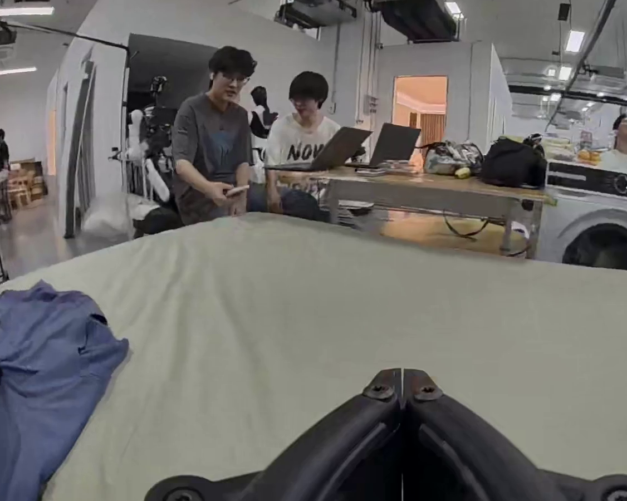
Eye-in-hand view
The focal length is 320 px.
The estimated depth of point [408, 318] from the camera is forty-eight centimetres.
Taking depth into account, point [290, 1] and point [190, 178] are five hundred thirteen centimetres apart.
The depth at point [250, 3] is four hundred thirty centimetres.
The camera is separated from point [383, 407] by nine centimetres.
The distance between the lens and point [368, 109] is five hundred eighty-four centimetres.
For point [190, 178] versus point [290, 1], the deeper object is point [290, 1].
Looking through the camera, point [474, 406] is about twenty-eight centimetres away.
The distance from point [408, 318] to point [368, 109] is six hundred seventeen centimetres.
